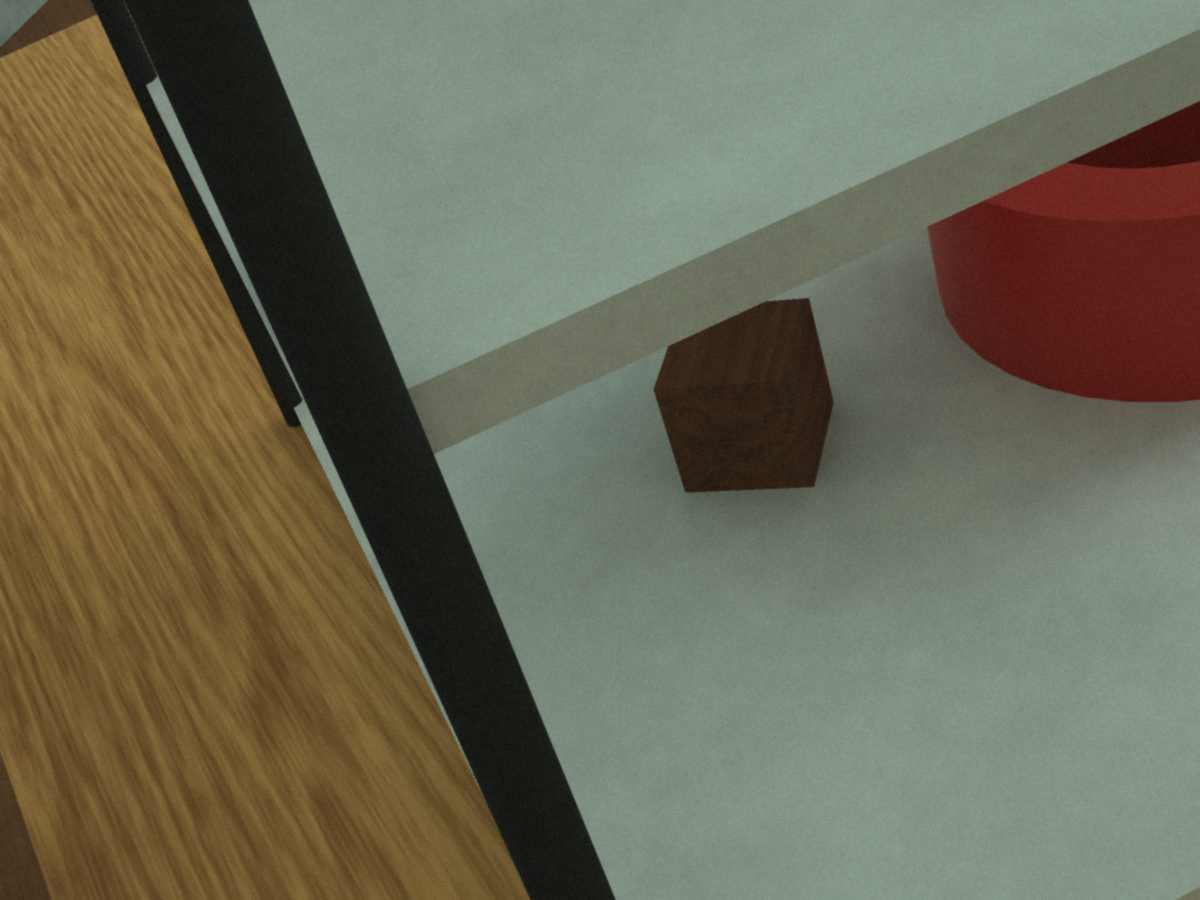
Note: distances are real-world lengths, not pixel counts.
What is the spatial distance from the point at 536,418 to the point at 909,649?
13.2cm

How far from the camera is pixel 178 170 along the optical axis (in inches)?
28.57

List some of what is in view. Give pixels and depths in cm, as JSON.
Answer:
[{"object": "cube", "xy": [748, 400], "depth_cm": 41.1}]

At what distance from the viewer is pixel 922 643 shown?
37.7 centimetres

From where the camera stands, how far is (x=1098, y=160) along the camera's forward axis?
481mm

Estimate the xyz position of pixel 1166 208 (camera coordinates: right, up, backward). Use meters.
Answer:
(0.116, 0.050, -0.387)

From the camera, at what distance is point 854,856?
340 millimetres

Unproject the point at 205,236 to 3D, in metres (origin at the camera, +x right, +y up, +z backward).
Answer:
(-0.156, 0.084, -0.744)

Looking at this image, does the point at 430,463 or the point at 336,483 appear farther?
the point at 336,483

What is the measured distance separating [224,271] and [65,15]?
294.9 centimetres

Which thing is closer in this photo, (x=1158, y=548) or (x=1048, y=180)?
(x=1158, y=548)

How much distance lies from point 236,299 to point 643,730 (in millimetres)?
431

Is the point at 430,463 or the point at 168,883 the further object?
the point at 168,883

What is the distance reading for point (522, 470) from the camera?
0.456 m

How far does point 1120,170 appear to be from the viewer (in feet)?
1.319

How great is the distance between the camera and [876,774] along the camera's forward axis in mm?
354

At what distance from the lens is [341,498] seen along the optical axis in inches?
29.00

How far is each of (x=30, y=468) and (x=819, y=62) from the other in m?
0.654
